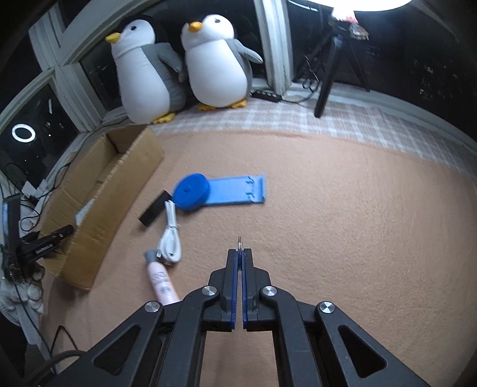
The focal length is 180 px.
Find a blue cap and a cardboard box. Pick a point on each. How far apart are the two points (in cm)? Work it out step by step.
Blue cap: at (193, 190), depth ≈ 21.3 cm
Cardboard box: at (125, 175), depth ≈ 21.2 cm
Difference in the image plane ≈ 10.2 cm
Depth difference = 21.3 - 21.2 = 0.1 cm
Straight-line distance = √(difference in the image plane² + depth difference²) = √(10.2² + 0.1²) = 10.2 cm
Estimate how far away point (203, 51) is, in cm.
23.7
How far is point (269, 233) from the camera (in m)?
0.184
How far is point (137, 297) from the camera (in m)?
0.168
